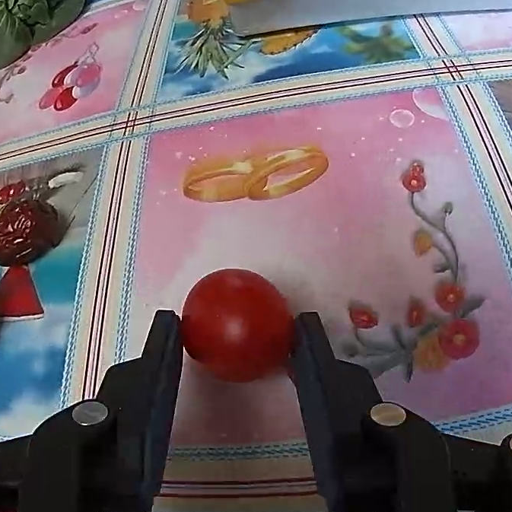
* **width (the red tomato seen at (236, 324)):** 1.1 in.
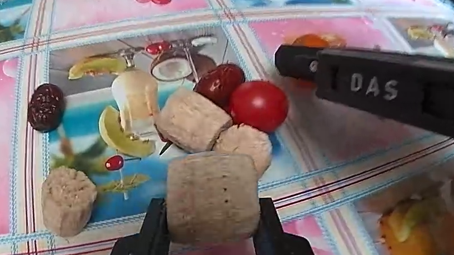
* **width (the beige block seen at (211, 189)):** 1.3 in.
